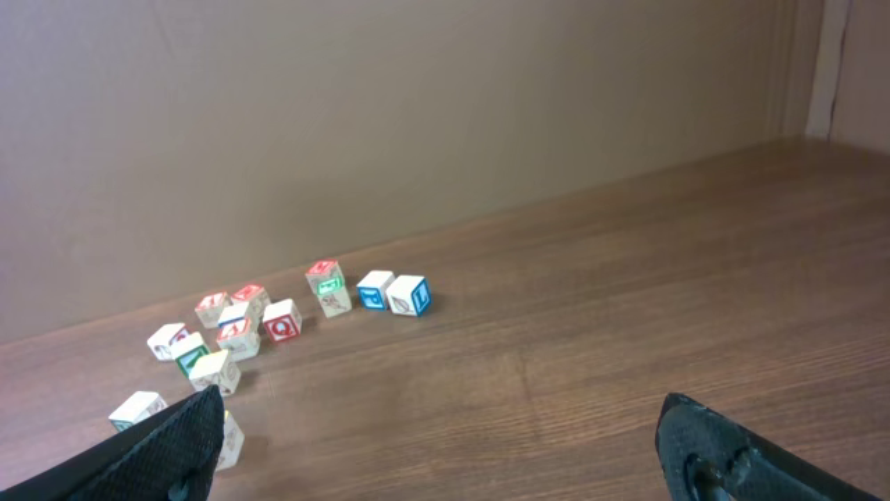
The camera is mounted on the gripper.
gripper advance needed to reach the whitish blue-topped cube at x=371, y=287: 34.2 centimeters.
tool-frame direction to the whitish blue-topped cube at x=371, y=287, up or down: Down.
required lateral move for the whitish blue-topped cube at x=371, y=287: Left.
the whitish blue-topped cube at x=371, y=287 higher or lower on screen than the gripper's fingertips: Higher.
